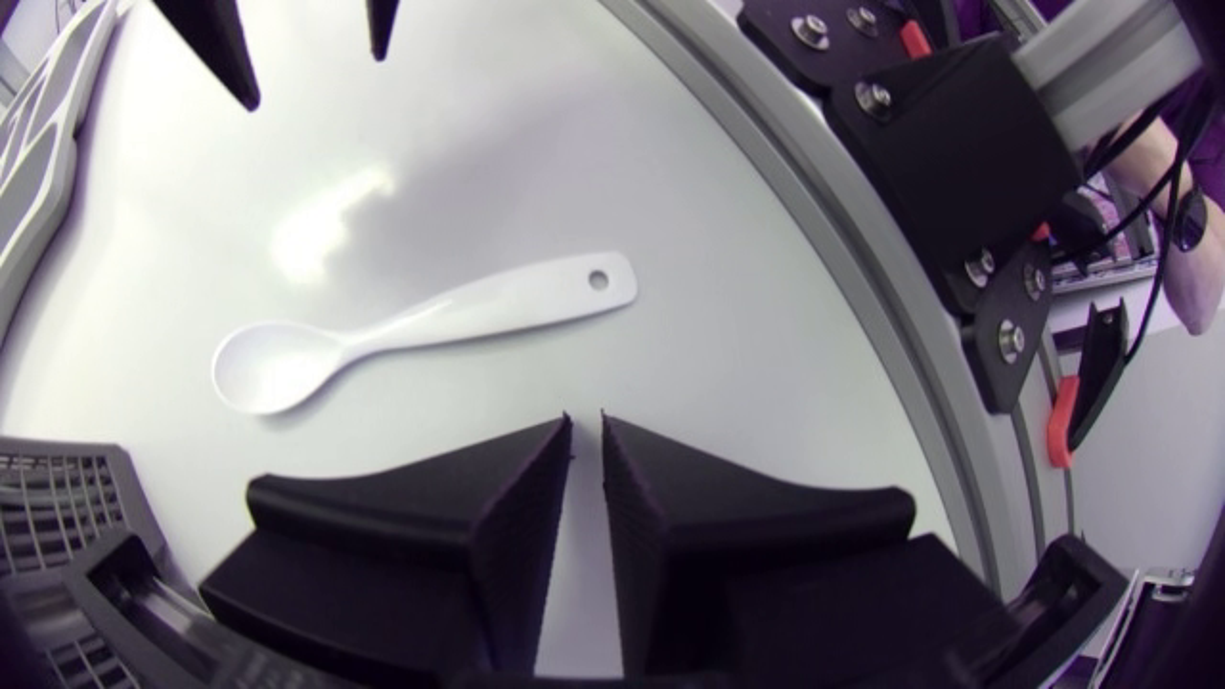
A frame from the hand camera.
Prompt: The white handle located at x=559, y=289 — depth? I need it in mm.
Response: I'd say 124mm.

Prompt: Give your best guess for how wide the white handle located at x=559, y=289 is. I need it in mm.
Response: I'd say 16mm.

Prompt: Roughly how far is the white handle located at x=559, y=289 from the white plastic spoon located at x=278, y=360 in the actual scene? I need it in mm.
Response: My estimate is 90mm.

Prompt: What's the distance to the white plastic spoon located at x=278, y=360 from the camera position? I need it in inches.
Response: It's 4.1in away.

